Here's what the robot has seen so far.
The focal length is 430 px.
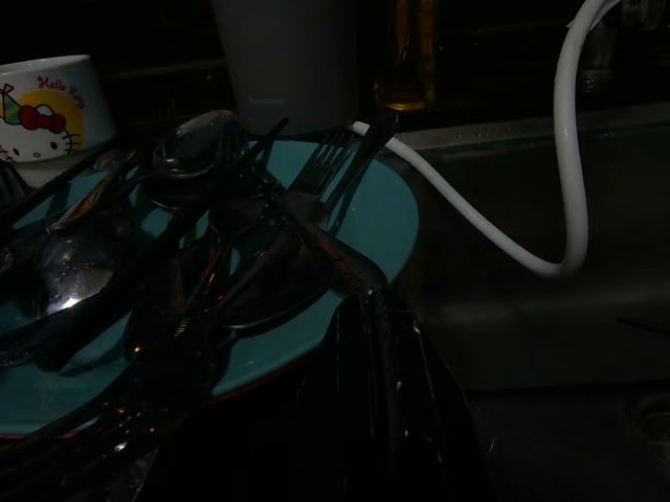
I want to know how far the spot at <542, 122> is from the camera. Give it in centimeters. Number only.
38.5
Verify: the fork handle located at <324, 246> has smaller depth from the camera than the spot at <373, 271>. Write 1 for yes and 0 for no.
0
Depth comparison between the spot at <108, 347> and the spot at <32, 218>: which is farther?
spot at <32, 218>
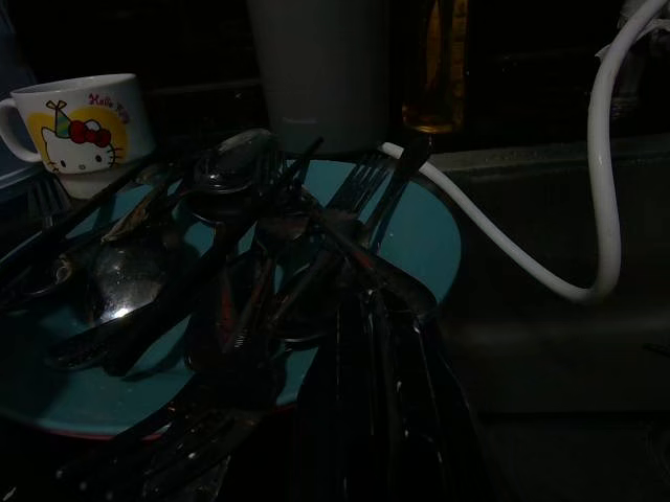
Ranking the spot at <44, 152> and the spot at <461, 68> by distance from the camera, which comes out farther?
spot at <461, 68>
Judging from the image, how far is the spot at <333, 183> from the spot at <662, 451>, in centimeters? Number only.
36.1
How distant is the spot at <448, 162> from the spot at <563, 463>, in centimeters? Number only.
27.7
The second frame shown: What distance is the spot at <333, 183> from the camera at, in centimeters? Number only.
26.9
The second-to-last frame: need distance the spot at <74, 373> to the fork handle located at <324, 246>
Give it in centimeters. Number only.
9.1
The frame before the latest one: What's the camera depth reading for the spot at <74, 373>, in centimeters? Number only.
13.5
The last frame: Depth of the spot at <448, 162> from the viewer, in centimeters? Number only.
39.1
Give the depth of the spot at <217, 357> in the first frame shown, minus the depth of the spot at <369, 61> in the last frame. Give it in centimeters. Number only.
-22.1
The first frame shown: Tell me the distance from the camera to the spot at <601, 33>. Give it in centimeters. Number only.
38.8
